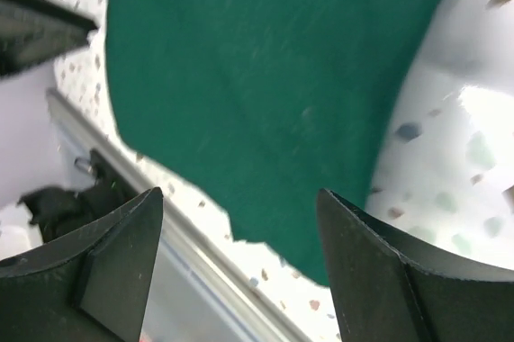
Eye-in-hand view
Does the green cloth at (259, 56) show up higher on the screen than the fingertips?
Yes.

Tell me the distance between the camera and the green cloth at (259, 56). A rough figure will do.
I'd estimate 22cm.

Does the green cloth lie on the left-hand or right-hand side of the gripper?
Should be right.

